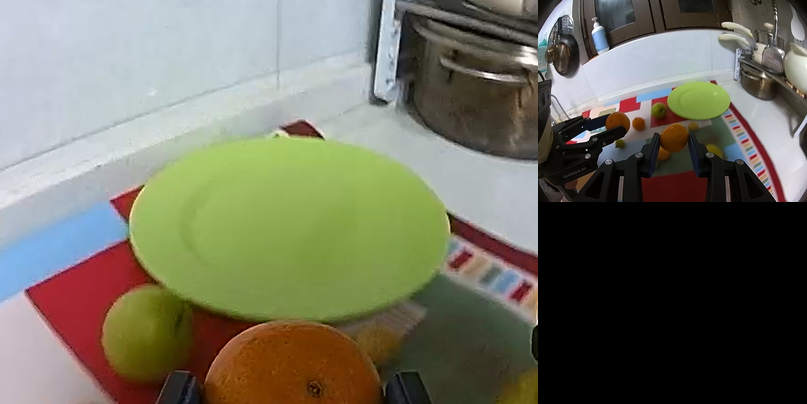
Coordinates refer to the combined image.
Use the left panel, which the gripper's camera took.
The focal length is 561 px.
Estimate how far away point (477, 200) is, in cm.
45.1
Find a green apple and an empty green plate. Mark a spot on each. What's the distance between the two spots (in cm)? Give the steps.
Green apple: at (146, 333), depth: about 26.3 cm
Empty green plate: at (291, 231), depth: about 39.3 cm
Difference across the image: about 8.7 cm
Depth difference = 39.3 - 26.3 = 13.0 cm
Total distance = sqrt(difference across the image^2 + depth difference^2) = sqrt(8.7^2 + 13.0^2) = 15.6 cm
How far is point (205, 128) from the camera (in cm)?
45.1
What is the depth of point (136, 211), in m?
0.380
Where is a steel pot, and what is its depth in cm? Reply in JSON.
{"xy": [492, 98], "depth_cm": 47.9}
